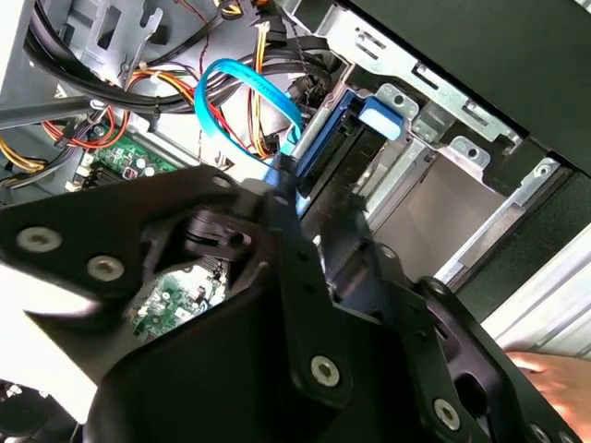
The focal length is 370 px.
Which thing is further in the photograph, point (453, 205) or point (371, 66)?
point (453, 205)

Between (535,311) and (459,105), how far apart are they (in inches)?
12.12

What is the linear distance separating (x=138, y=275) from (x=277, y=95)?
145mm

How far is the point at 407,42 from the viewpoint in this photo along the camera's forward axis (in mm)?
122

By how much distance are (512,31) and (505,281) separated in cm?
9.1

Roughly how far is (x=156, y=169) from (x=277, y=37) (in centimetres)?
15.5

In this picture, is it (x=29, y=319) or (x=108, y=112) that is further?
(x=108, y=112)

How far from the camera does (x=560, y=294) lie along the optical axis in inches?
13.30

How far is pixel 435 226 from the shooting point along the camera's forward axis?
8.82 inches

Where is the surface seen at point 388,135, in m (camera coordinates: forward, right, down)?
(0.140, 0.036, -0.032)

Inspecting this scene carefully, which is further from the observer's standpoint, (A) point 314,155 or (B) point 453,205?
(B) point 453,205

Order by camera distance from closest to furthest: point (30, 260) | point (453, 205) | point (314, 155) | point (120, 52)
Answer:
point (30, 260) → point (314, 155) → point (453, 205) → point (120, 52)

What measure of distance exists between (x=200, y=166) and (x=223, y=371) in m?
0.065

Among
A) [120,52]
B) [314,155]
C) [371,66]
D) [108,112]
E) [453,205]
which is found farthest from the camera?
[108,112]

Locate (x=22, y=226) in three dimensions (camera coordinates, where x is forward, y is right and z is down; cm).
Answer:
(6.5, -4.9, 0.1)

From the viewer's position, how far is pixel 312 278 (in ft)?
0.281

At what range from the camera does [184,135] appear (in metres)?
0.307

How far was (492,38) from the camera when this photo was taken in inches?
4.56

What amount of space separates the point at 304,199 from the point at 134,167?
0.207 m

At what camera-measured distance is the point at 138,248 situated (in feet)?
0.239

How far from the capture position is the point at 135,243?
0.242ft

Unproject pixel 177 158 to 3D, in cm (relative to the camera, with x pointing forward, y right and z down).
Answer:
(31.3, -10.0, -5.3)

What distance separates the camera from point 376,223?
0.325 metres
